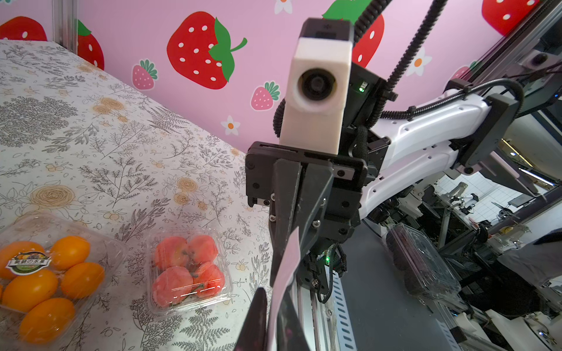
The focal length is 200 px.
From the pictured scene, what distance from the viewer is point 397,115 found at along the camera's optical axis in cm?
25.9

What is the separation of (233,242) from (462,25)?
67.9 cm

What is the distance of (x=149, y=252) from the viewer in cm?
26.8

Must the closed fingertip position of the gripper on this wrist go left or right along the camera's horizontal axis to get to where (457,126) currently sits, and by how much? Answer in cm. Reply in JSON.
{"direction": "right", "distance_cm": 27.4}

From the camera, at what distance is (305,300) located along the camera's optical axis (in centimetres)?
34.0

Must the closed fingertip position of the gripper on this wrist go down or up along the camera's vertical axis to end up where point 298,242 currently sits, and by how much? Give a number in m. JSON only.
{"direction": "up", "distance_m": 0.022}

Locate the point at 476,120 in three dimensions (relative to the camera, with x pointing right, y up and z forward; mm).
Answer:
(304, 86, 295)

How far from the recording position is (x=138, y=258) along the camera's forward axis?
256 millimetres

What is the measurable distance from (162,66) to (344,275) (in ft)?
2.31

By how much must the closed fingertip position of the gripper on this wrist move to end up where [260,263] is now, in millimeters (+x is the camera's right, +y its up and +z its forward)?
(-25, -85, 252)

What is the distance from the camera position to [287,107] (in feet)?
0.47

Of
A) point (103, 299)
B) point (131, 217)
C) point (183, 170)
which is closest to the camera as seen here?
point (103, 299)

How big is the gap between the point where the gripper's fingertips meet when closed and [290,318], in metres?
0.03

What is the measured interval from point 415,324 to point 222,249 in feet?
1.53

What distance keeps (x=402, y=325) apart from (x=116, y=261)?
0.54 metres

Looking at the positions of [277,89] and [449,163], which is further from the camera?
[277,89]

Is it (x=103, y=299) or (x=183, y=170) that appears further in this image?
(x=183, y=170)

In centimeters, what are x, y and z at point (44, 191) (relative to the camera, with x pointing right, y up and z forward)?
(-30.1, -1.1, 25.6)

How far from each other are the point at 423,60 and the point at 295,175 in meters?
0.58

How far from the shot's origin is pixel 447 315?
1.766 feet

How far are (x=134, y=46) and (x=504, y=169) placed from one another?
1.00m

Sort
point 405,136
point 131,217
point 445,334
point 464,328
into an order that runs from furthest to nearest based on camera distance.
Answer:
point 464,328
point 445,334
point 131,217
point 405,136

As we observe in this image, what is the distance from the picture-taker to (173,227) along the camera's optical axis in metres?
0.31

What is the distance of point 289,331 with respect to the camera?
64mm

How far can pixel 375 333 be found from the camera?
365 millimetres

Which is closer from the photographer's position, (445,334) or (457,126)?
(457,126)

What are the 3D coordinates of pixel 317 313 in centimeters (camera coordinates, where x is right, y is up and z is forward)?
(7.2, -20.8, 33.2)
